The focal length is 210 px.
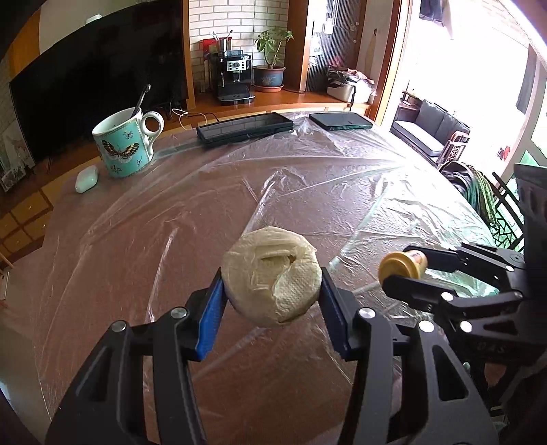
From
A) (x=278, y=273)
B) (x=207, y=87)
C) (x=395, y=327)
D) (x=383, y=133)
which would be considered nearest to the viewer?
(x=395, y=327)

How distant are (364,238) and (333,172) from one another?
11.1 cm

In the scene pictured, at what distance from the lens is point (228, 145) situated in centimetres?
29.9

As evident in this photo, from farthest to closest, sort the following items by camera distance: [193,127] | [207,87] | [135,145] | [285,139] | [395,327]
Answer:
1. [207,87]
2. [193,127]
3. [285,139]
4. [135,145]
5. [395,327]

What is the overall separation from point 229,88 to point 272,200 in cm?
122.0

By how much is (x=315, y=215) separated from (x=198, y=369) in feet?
0.607

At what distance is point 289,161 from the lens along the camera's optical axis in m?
0.282

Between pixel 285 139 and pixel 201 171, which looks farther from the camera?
pixel 285 139

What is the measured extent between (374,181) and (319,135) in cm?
13.5

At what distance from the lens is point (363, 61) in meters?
1.271

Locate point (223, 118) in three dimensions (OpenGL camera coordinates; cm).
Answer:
(-28.1, 61.4, -109.4)

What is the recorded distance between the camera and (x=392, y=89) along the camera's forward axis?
4.147ft

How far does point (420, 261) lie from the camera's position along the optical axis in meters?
0.128

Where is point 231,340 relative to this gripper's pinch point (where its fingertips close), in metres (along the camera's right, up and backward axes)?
(-0.030, -0.053, -0.009)

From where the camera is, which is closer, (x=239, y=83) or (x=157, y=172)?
(x=157, y=172)

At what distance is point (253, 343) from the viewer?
0.454 ft

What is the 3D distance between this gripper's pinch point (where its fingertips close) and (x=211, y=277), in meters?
0.066

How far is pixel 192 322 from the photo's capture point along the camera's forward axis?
0.073 m

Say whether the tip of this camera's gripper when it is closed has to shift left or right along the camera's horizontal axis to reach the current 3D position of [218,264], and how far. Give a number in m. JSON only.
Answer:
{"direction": "left", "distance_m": 0.046}

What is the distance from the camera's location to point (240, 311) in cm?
9.7

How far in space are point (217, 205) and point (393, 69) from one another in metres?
1.819

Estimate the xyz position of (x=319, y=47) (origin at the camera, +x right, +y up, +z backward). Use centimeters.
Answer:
(40.2, 145.4, -124.7)

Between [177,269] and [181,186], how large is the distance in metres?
0.115

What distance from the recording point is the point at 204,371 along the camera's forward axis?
120mm

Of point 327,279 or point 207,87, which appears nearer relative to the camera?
point 327,279

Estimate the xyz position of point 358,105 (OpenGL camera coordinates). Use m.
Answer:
(0.707, 0.954, -1.404)

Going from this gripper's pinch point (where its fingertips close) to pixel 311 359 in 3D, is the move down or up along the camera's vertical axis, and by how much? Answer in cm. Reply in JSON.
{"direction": "down", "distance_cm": 6.7}
